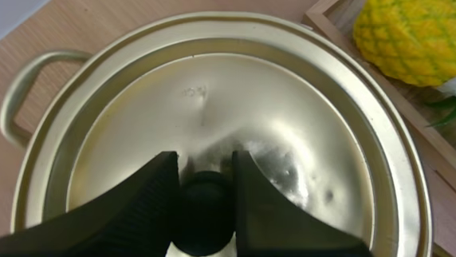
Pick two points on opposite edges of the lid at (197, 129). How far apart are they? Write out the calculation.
Real size: about 16.3 cm
Edges: (47, 110), (417, 157)
Size in pixels = sqrt((417 - 47)^2 + (157 - 110)^2) = 373 px
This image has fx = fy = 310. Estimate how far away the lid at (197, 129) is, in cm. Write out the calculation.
Distance = focal length * real size / size in pixels = 310 * 16.3 / 373 = 13.5 cm
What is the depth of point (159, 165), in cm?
11.0
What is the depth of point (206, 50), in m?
0.147
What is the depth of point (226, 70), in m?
0.145
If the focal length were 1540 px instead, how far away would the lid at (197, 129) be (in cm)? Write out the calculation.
Distance = focal length * real size / size in pixels = 1540 * 16.3 / 373 = 67.3 cm
